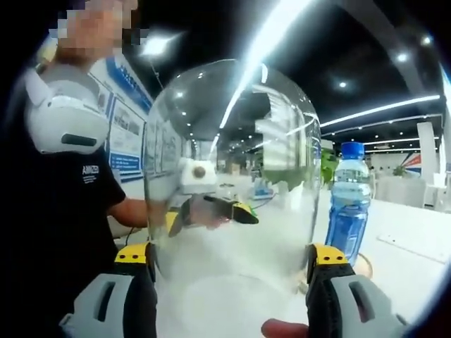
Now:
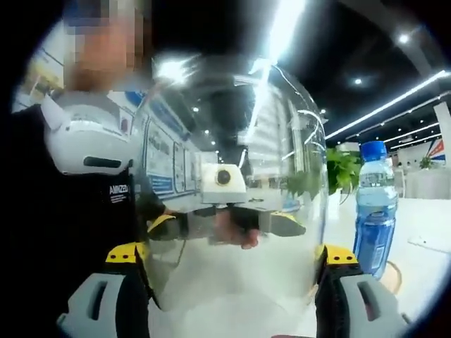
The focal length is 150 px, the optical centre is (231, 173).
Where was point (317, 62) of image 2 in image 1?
[304, 60]
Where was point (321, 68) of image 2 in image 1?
[307, 66]
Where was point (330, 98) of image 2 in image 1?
[311, 95]
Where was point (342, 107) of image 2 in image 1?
[321, 106]
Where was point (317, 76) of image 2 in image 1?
[301, 73]
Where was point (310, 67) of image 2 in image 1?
[296, 64]
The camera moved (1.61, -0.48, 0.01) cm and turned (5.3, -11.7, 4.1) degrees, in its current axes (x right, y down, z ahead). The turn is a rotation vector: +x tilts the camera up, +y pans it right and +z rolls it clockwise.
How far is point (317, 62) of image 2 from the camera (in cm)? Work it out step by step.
Match in image 1: (304, 60)
Lens distortion: too large to triangulate
Depth ≈ 170.7 cm
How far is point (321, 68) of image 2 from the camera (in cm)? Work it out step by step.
Match in image 1: (307, 66)
Lens distortion: too large to triangulate
Depth ≈ 181.6 cm
